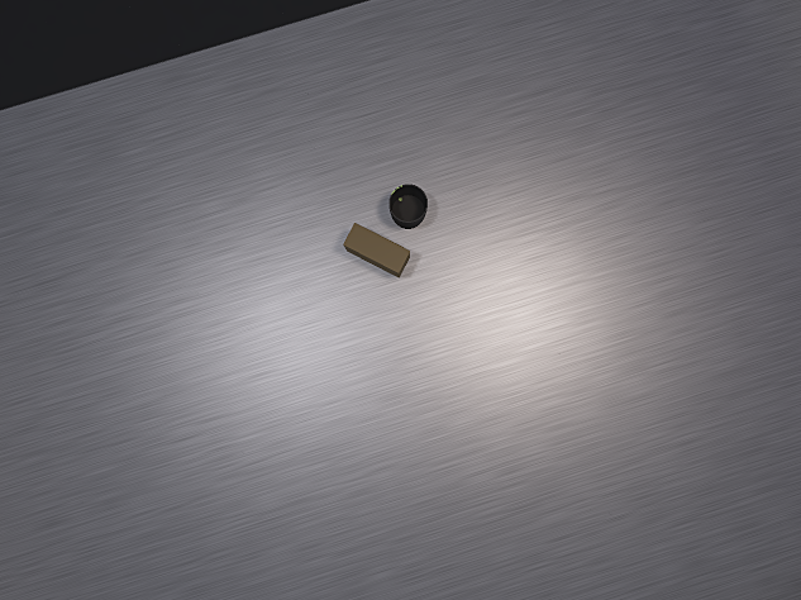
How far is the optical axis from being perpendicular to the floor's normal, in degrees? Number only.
86
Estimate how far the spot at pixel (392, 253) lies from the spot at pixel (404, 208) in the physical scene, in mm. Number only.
67
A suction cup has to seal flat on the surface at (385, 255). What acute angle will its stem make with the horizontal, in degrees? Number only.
90
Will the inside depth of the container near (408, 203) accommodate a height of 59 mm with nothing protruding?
No.
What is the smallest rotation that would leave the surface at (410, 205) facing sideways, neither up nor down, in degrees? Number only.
90
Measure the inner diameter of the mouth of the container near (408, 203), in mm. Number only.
35
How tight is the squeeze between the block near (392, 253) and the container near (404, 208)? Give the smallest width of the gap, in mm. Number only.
21
